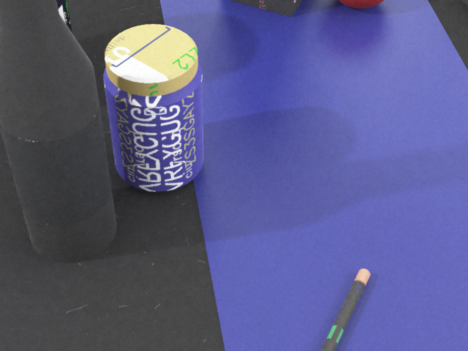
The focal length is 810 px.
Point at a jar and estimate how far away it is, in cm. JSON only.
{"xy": [155, 107], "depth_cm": 52.4}
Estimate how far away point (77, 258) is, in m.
0.544
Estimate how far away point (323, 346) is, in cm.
49.8
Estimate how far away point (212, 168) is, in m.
0.608
